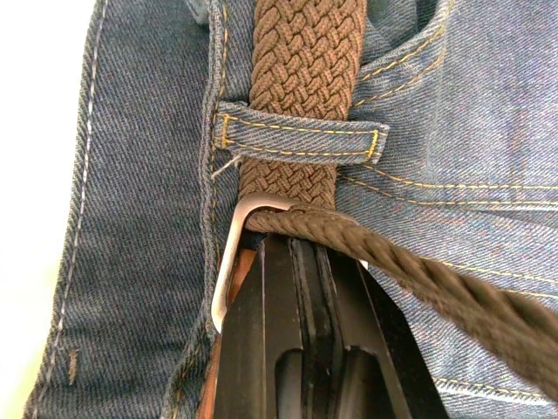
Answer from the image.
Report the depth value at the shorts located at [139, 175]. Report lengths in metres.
0.096 metres
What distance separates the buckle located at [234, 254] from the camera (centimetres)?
9.0 centimetres
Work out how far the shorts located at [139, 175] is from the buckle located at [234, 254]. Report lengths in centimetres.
3.5 centimetres
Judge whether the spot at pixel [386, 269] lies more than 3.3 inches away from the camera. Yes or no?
no
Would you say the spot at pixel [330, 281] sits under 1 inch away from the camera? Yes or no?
no
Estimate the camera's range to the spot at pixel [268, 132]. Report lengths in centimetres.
9.1 centimetres
